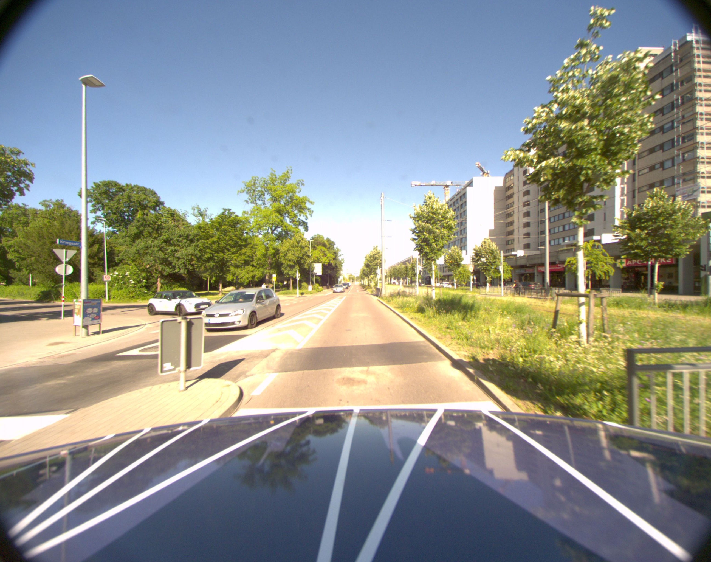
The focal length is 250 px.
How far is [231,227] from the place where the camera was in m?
33.5

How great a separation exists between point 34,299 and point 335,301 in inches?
1608

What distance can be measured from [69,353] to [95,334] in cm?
288

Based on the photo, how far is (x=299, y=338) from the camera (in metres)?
7.80

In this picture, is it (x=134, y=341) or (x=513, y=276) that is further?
(x=513, y=276)

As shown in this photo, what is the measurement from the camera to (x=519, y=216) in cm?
6789

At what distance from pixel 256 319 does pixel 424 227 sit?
9017mm

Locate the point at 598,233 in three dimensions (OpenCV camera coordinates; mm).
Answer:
(44249, -9098, 45620)

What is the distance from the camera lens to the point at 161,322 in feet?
40.6

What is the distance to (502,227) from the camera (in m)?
78.0

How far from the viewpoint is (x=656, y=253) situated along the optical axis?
43.6 feet

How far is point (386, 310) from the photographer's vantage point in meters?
14.0

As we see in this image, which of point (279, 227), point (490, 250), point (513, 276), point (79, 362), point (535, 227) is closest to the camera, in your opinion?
point (79, 362)

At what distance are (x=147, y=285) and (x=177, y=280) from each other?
17.4 feet

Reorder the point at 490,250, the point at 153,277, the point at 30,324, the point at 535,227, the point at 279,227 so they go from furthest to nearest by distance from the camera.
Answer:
the point at 535,227 > the point at 279,227 > the point at 153,277 > the point at 490,250 > the point at 30,324

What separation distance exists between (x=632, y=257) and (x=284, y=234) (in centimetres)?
4124

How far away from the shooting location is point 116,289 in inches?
1035

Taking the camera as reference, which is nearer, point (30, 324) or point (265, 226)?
point (30, 324)

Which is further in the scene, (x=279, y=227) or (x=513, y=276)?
(x=513, y=276)

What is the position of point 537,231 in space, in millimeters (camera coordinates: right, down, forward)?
(46663, -13466, 64393)

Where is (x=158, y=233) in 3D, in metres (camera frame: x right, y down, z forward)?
(-22.39, -5.69, 28.11)

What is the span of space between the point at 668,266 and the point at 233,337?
51.3 meters

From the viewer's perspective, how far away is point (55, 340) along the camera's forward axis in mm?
8357
